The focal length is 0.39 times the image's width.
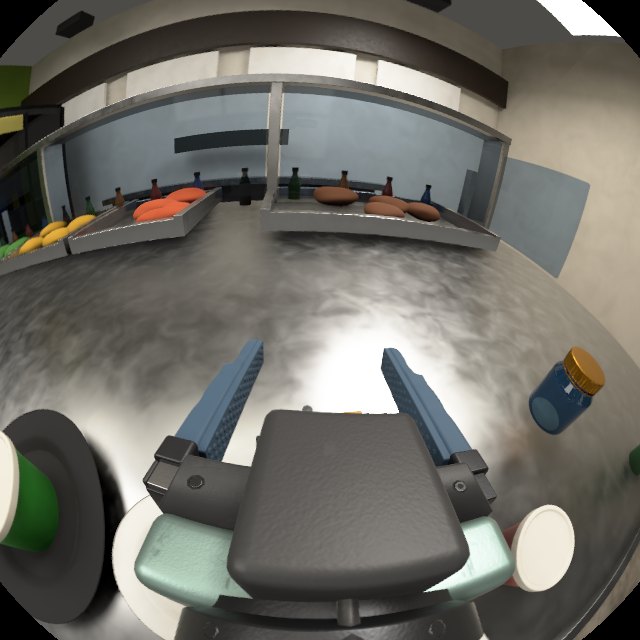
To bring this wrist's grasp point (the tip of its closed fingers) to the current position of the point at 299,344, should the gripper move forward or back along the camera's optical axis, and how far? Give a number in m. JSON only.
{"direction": "forward", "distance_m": 0.189}

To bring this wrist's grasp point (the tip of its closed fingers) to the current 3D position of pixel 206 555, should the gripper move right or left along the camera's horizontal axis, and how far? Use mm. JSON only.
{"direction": "left", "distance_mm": 24}

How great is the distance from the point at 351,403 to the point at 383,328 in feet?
0.523

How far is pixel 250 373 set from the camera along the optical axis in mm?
131

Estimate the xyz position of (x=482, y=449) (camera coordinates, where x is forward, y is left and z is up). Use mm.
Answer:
(229, -197, -157)

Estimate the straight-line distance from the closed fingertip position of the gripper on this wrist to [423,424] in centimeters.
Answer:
8.8

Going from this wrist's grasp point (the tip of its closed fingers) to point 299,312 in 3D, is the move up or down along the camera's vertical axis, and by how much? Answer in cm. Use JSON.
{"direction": "up", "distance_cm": 3.6}

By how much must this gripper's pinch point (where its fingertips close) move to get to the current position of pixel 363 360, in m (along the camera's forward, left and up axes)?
(0.174, -0.058, -0.032)

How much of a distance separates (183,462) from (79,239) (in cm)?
97.6

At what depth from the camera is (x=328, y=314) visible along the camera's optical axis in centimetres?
41.8

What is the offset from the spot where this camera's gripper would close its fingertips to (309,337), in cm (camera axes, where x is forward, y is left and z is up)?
(20.3, 1.8, -0.2)

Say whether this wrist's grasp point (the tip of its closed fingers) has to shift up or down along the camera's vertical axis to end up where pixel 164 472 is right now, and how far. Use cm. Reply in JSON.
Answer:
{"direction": "down", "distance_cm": 2.1}

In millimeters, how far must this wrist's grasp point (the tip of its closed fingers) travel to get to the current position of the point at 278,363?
171

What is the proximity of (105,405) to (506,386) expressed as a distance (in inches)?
22.87

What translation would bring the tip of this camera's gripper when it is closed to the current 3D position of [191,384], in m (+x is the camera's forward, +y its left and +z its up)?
(0.113, 0.165, -0.058)

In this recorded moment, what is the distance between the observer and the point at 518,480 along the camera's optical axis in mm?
188

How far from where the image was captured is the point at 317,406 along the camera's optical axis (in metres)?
0.277

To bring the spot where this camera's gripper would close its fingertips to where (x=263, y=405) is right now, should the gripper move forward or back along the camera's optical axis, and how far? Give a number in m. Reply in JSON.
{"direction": "forward", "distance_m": 0.104}

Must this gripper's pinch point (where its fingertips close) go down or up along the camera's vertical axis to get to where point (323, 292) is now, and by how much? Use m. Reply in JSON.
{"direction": "up", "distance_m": 0.076}

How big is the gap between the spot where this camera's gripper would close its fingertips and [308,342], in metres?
0.195
